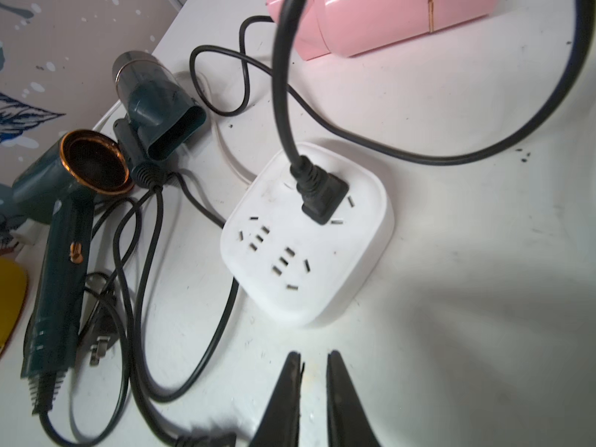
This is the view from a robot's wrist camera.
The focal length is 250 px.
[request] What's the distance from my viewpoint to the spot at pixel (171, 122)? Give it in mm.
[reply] ~249 mm.
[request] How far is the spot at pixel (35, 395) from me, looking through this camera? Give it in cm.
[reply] ~22.9 cm.
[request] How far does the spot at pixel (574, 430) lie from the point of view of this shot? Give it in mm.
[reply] ~93 mm.
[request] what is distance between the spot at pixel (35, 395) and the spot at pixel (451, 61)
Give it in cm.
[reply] ~41.8 cm.
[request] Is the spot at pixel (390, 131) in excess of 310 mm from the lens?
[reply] Nope.
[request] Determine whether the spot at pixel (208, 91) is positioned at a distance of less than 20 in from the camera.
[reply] Yep.
